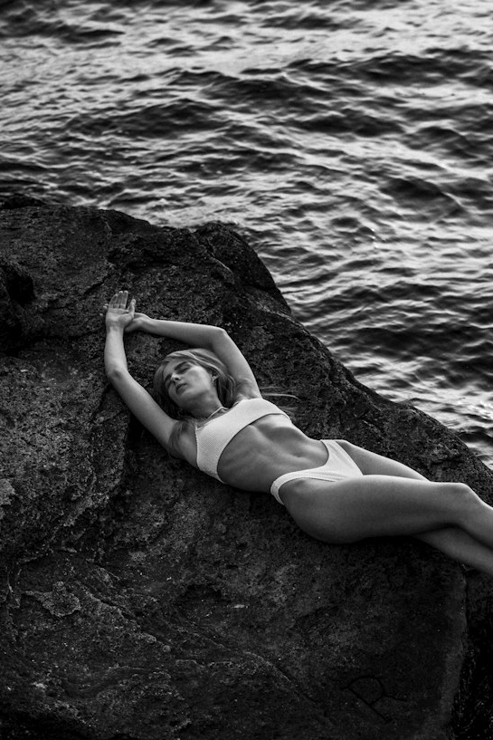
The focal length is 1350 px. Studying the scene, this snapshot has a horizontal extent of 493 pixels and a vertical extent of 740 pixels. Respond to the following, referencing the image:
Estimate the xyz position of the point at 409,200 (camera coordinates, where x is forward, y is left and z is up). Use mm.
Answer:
(15311, -1855, 1926)

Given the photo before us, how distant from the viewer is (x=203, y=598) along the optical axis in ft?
25.1

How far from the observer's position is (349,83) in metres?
17.5

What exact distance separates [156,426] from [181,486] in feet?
1.32

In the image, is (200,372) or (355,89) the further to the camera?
(355,89)

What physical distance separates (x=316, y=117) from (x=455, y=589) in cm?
1014

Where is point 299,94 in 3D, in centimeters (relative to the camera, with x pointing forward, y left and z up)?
(1727, -69, 351)

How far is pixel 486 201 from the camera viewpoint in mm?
15201

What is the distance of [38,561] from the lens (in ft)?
25.1

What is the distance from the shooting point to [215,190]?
50.9ft

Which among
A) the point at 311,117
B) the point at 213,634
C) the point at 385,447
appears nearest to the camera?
the point at 213,634

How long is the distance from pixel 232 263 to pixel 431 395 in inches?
123

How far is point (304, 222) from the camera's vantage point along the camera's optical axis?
15.0 m

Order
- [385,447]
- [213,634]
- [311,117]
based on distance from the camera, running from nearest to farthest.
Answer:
[213,634]
[385,447]
[311,117]

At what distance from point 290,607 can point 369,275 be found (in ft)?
22.6

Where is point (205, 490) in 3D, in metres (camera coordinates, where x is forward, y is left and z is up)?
(8.15, 0.25, -0.73)

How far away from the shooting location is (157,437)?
829 centimetres

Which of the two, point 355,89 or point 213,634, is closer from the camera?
point 213,634

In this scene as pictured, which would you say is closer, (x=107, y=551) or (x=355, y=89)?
(x=107, y=551)

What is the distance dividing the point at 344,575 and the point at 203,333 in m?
2.07

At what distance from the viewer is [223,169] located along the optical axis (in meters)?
16.0

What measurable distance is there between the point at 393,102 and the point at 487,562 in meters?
10.4

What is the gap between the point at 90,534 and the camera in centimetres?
784
